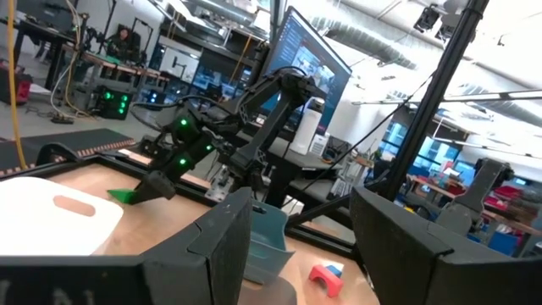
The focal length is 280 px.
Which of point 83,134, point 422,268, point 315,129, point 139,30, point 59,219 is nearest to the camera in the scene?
point 422,268

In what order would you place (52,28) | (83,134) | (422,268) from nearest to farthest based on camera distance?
(422,268), (83,134), (52,28)

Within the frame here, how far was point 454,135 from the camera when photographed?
4929 mm

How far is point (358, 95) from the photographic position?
4942 mm

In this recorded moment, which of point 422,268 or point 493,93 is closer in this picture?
point 422,268

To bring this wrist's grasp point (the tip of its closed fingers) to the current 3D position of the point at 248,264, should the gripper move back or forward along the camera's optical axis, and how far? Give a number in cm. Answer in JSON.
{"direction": "forward", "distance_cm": 36.3}

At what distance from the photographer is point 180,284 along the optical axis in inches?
1.84

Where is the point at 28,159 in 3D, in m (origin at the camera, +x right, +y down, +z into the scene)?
(-2.025, 0.038, 2.244)

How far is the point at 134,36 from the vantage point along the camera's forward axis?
4.737 metres

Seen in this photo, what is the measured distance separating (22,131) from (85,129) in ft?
2.775

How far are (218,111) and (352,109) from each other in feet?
15.511

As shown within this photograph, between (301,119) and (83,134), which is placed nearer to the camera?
(301,119)

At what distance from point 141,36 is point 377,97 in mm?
4359

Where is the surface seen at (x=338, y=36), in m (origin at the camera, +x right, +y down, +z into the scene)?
(0.999, -1.826, 4.190)

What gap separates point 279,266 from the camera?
47.7 centimetres

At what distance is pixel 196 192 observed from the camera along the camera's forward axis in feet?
2.364

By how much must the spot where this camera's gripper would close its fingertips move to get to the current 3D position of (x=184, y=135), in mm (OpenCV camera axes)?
(-178, -55, 408)

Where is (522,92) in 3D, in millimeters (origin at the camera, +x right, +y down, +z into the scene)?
(3526, -880, 3833)

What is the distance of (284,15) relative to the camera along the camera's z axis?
41.84 inches

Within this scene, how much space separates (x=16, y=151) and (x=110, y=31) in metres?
3.053

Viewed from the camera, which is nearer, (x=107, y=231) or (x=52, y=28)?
(x=107, y=231)

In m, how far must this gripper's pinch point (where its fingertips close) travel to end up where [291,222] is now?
0.656

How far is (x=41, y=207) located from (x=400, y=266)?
1.517 ft

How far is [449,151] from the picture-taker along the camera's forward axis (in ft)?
16.174

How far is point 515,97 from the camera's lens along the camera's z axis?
385.5cm

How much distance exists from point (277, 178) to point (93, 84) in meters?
4.270

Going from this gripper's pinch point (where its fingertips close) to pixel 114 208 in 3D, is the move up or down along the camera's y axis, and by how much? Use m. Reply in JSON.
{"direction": "down", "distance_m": 0.056}
